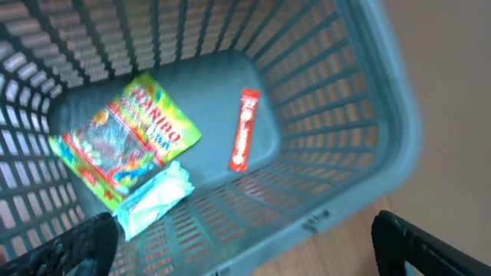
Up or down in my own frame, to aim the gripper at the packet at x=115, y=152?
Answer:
The gripper should go down.
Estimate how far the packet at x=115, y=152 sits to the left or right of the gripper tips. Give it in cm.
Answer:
Should be 19.2 centimetres left.
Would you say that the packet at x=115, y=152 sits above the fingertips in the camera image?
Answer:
Yes.
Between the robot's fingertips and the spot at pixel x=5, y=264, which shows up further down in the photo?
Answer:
The spot at pixel x=5, y=264 is further down in the photo.
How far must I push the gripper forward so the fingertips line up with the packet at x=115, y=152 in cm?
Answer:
Approx. 24.6 centimetres.
